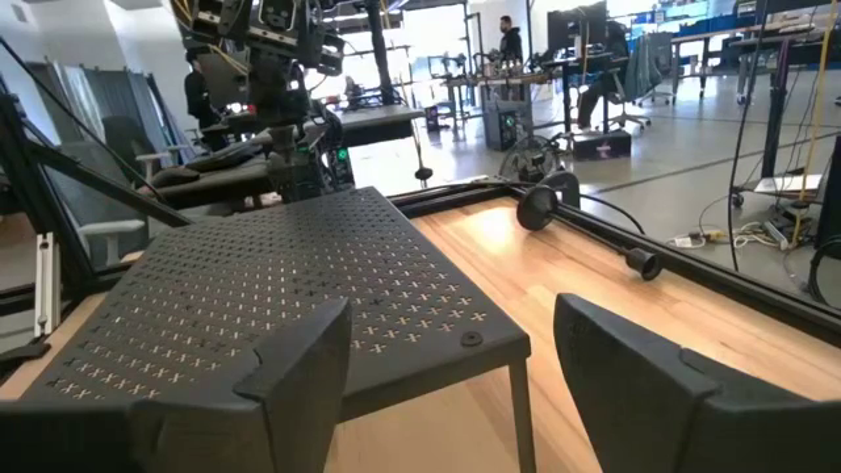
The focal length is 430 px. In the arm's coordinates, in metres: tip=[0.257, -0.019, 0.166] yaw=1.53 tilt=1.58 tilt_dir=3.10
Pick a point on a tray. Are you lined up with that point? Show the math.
Tray: at (291, 302)
Where the gripper would land if lowered vertically: (474, 447)
Error right in the image ≈ -0.088 m
Error up in the image ≈ 0.113 m
Image right, in the arm's axes = (cos(yaw), sin(yaw)) = (cos(1.53), sin(1.53)) = (0.041, 0.999)
Image up, in the arm's axes = (-sin(yaw), cos(yaw)) = (-0.999, 0.041)
Move = error right · image right + error up · image up = -0.088 · (0.041, 0.999) + 0.113 · (-0.999, 0.041) = (-0.116, -0.083) m
New position = tip + move = (0.257, -0.019) + (-0.116, -0.083) = (0.141, -0.102) m
Distance to move = √((-0.116)² + (-0.083)²) = 0.143 m
Lined up (within 0.02 m)? 0.143 ≥ 0.02, so no
